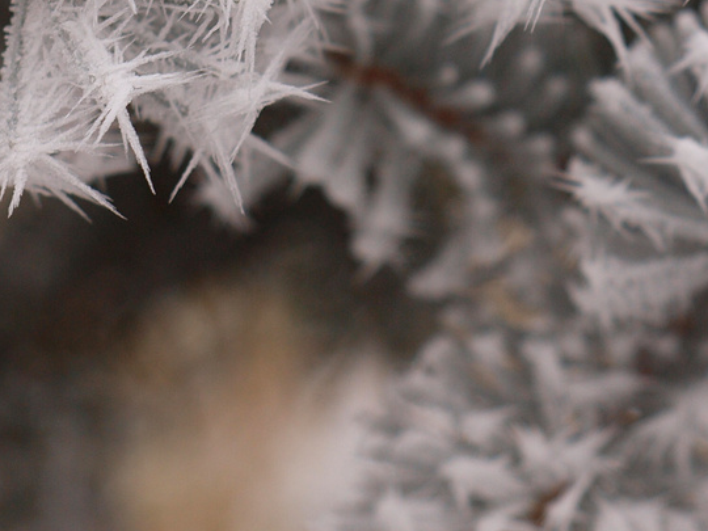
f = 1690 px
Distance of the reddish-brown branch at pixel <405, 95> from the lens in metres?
0.210

